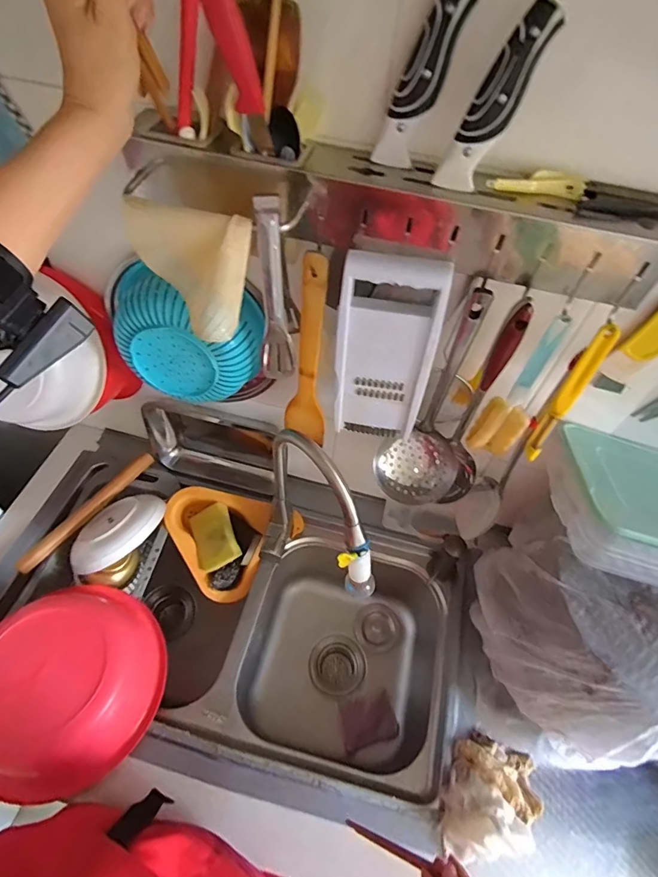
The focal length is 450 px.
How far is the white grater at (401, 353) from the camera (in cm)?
53.1
